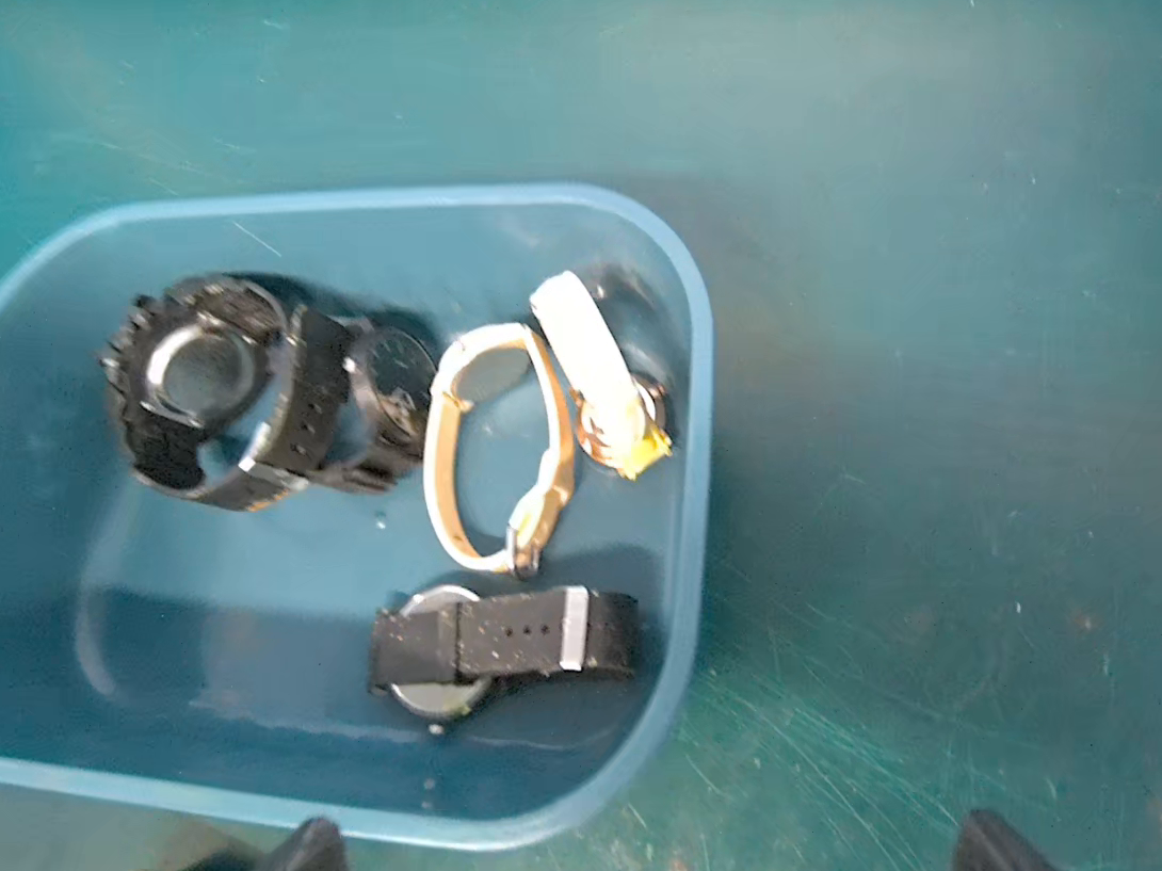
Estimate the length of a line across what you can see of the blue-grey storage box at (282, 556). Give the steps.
Actual size ≈ 17.2 cm
Endpoints: (251, 821), (325, 193)
Apparent size = sqrt((325 - 251)^2 + (821 - 193)^2) = 632 px
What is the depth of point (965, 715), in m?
0.21
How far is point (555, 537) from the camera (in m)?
0.25
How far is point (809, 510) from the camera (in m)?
0.24
